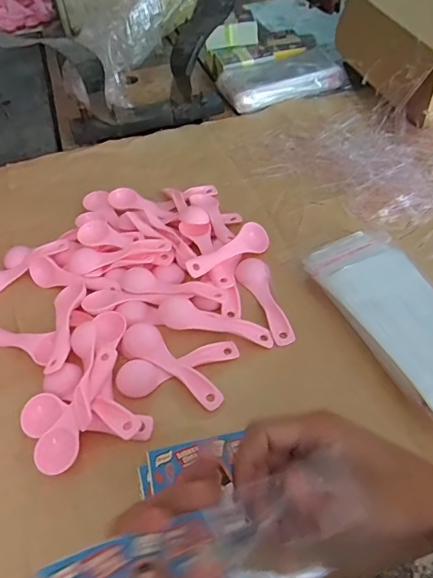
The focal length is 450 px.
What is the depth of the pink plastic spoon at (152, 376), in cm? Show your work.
Edge pixels: (115, 384), (239, 353)
Real span across the view ≈ 11.7 cm
Span in pixels = √((239 − 115)² + (384 − 353)²) = 128 px
Depth = focal length × real span ÷ span in pixels = 450 × 11.7 ÷ 128 = 41.1 cm
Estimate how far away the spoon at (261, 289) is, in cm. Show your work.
Edge pixels: (245, 259), (288, 345)
Real span across the view ≈ 9.8 cm
Span in pixels = √((288 − 245)² + (345 − 259)²) = 96 px
Depth = focal length × real span ÷ span in pixels = 450 × 9.8 ÷ 96 = 45.9 cm
